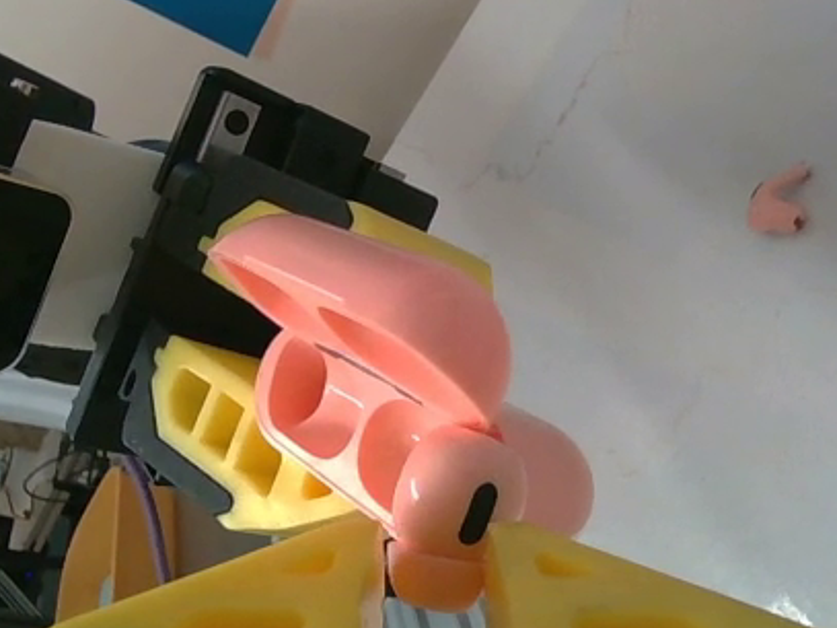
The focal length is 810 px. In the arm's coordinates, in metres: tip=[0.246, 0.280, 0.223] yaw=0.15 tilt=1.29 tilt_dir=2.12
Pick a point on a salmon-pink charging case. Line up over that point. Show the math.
Salmon-pink charging case: at (383, 371)
Spot straight below the gripper: (435, 557)
Error right in the picture: about -0.007 m
Error up in the picture: about 0.026 m
Picture right, in the arm's axes = (cos(yaw), sin(yaw)) = (cos(0.15), sin(0.15)) = (0.989, 0.149)
Picture up, in the arm's axes = (-sin(yaw), cos(yaw)) = (-0.149, 0.989)
Move = error right * picture right + error up * picture up = -0.007 * (0.989, 0.149) + 0.026 * (-0.149, 0.989) = (-0.011, 0.025) m
Target = tip + move = (0.246, 0.280) + (-0.011, 0.025) = (0.235, 0.305) m
Distance to move = sqrt((-0.011)^2 + 0.025^2) = 0.027 m
Lined up already (within 0.02 m)? 0.027 >= 0.02, so no
